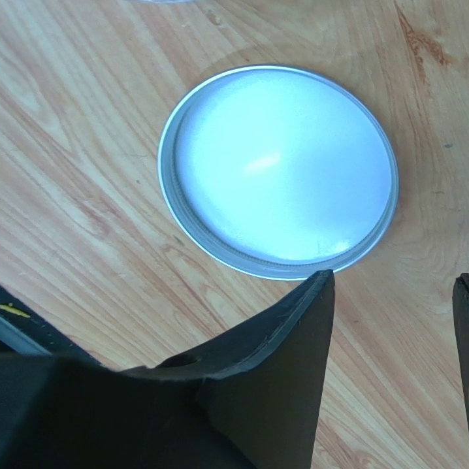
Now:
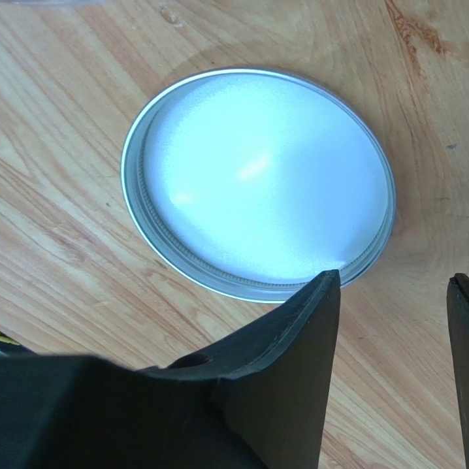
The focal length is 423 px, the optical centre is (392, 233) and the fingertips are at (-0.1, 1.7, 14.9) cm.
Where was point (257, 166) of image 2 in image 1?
[277, 155]
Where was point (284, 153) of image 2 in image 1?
[302, 144]
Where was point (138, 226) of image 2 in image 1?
[165, 202]
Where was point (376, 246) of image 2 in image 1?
[375, 234]
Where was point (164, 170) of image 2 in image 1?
[193, 153]
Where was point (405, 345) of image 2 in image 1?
[397, 330]
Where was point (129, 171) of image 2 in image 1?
[165, 152]
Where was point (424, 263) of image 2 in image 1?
[418, 251]
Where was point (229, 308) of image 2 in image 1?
[237, 286]
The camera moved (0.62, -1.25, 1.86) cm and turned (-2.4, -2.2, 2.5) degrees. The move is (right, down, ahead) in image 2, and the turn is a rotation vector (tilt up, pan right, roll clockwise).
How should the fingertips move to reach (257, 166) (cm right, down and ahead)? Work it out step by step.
In image 1: (277, 155)
Lens distortion: small
Corrected for the turn = (277, 155) rotated by (2.4, 2.2, -2.5) degrees = (290, 142)
Parallax in x = 290 − 257 = 33 px
Pixels from centre = 290 − 392 = -102 px
Depth = (focal length × move right − pixels from centre × move ahead) ÷ parallax = (423 × 0.62 − (-102) × 1.86) ÷ 33 = (262.26 − (-189.72)) ÷ 33 = 451.98 ÷ 33 = 13.7 cm
Right of the camera = (x − centre x) × depth ÷ focal length = (257 − 392) × 13.7 ÷ 423 = -4.4 cm
Down from the camera = (y − centre y) × depth ÷ focal length = (166 − 233) × 13.7 ÷ 423 = -2.2 cm
From the fingertips = (right, down, depth) − fingertips = (-4.4, -2.2, 13.7) − (-0.1, 1.7, 14.9) = (-4.3, -3.9, -1.2) cm
Between the fingers? no
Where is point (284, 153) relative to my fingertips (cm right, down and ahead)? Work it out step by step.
In image 1: (302, 144)
Lens distortion: small
Corrected for the turn = (302, 144) rotated by (2.4, 2.2, -2.5) degrees = (314, 130)
Parallax in x = 314 − 284 = 30 px
Pixels from centre = 314 − 392 = -78 px
Depth = (focal length × move right − pixels from centre × move ahead) ÷ parallax = (423 × 0.62 − (-78) × 1.86) ÷ 30 = (262.26 − (-145.08)) ÷ 30 = 407.34 ÷ 30 = 13.6 cm
Right of the camera = (x − centre x) × depth ÷ focal length = (284 − 392) × 13.6 ÷ 423 = -3.5 cm
Down from the camera = (y − centre y) × depth ÷ focal length = (153 − 233) × 13.6 ÷ 423 = -2.6 cm
From the fingertips = (right, down, depth) − fingertips = (-3.5, -2.6, 13.6) − (-0.1, 1.7, 14.9) = (-3.4, -4.3, -1.3) cm
Between the fingers? no
